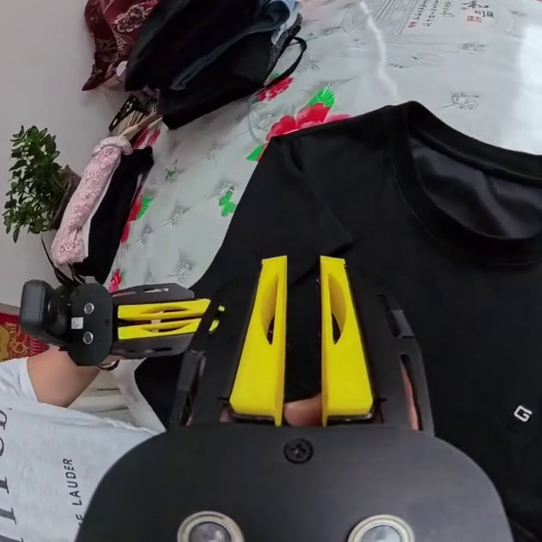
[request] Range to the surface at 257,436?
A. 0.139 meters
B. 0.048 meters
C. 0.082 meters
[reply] B
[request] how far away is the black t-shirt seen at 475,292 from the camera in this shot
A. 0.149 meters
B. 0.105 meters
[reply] A
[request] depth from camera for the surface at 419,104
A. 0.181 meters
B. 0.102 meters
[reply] A
